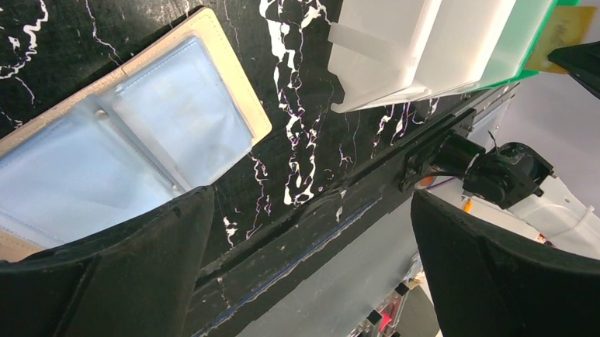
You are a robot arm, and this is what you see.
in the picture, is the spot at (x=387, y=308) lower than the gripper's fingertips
Yes.
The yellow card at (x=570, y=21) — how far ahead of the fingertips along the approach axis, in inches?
Approx. 10.6 in.
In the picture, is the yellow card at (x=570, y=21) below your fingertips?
No.
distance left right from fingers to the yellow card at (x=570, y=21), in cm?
28.6 cm right or so.
